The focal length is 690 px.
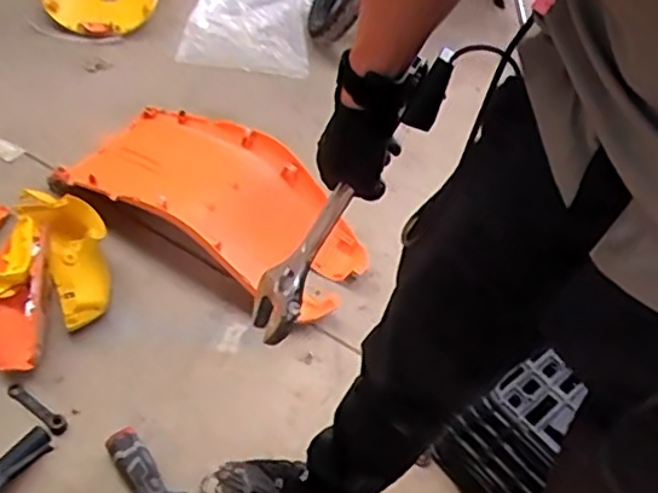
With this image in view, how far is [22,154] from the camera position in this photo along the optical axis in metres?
1.54

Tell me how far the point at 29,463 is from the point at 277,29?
4.534ft

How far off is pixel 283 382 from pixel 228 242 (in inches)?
11.27

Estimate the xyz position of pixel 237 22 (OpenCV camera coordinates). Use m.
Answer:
(-0.257, -0.632, 1.952)

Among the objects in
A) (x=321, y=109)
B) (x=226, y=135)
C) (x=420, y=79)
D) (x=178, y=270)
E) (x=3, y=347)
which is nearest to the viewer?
(x=420, y=79)

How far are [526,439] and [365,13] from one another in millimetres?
706

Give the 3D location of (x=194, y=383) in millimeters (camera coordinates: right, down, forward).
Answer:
(-237, 241, 1218)

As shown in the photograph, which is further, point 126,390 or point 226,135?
point 226,135

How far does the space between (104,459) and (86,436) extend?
49 millimetres

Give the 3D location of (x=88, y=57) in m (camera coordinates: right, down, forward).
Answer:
(-0.617, -0.487, 1.781)

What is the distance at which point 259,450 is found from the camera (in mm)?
1157

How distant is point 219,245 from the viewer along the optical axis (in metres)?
1.29

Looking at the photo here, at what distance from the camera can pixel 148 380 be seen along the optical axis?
3.919ft

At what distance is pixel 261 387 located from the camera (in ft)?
4.02

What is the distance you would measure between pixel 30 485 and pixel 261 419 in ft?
1.21

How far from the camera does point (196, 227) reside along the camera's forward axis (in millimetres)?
1310

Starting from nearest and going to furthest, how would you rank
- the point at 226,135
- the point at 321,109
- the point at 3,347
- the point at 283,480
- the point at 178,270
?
the point at 283,480 → the point at 3,347 → the point at 178,270 → the point at 226,135 → the point at 321,109

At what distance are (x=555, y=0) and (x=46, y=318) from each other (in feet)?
3.32

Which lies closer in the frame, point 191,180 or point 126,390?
point 126,390

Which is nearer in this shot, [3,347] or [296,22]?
[3,347]

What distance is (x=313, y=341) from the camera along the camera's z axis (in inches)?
51.34

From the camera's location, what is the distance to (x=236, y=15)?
1.97m

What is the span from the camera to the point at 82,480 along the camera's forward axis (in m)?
1.12
